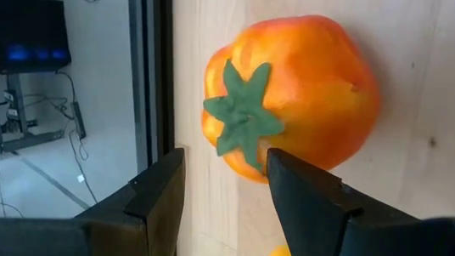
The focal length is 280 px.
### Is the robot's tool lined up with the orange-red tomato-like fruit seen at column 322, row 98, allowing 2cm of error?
no

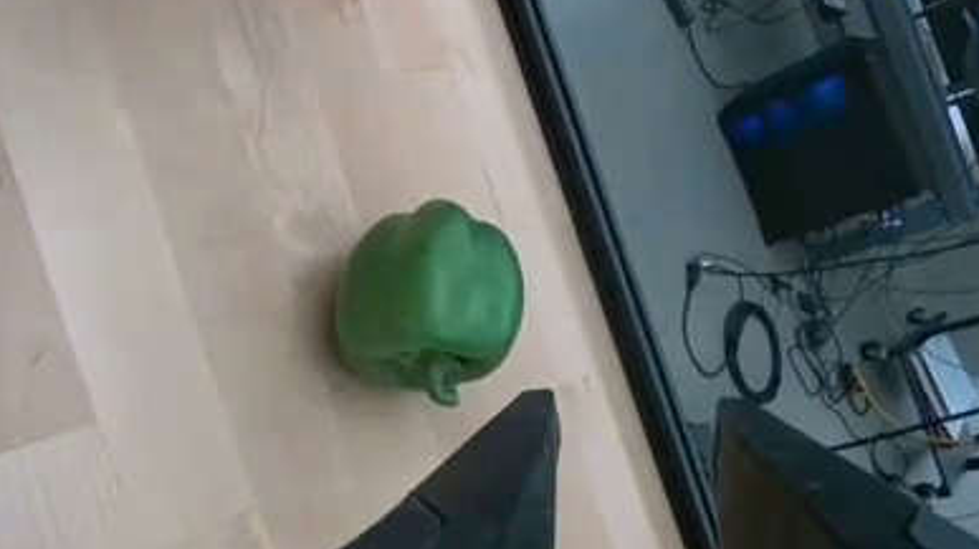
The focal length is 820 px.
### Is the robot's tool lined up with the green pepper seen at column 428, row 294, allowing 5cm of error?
no

